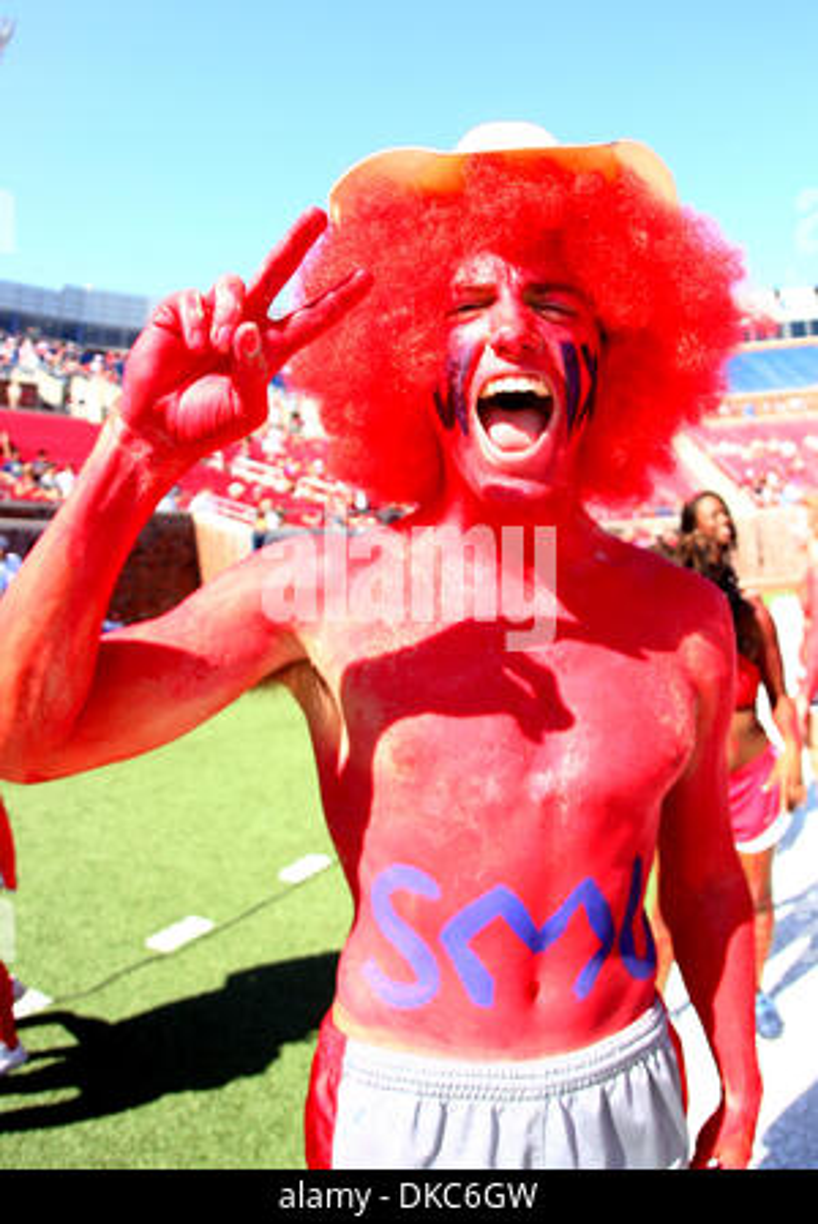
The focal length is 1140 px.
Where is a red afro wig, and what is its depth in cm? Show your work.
Position in the image: (535, 230)
Endpoints: (295, 361), (732, 295)
Size in pixels = √((732 - 295)² + (361 - 295)²) = 442 px
True size ≈ 48.0 cm
Depth = focal length · true size / size in pixels = 1140 · 48.0 / 442 = 123.8 cm
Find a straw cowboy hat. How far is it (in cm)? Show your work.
Position in the image: (505, 145)
Endpoints: (342, 175), (658, 156)
Size in pixels = √((658 - 342)² + (175 - 156)²) = 317 px
True size ≈ 32.7 cm
Depth = focal length · true size / size in pixels = 1140 · 32.7 / 317 = 117.6 cm
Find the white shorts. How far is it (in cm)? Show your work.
Position in the image: (513, 1108)
Endpoints: (334, 1119), (680, 1099)
Size in pixels = √((680 - 334)² + (1119 - 1099)²) = 347 px
True size ≈ 31.4 cm
Depth = focal length · true size / size in pixels = 1140 · 31.4 / 347 = 103.2 cm
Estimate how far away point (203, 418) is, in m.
0.901
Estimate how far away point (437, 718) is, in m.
1.045
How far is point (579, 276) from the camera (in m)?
1.165
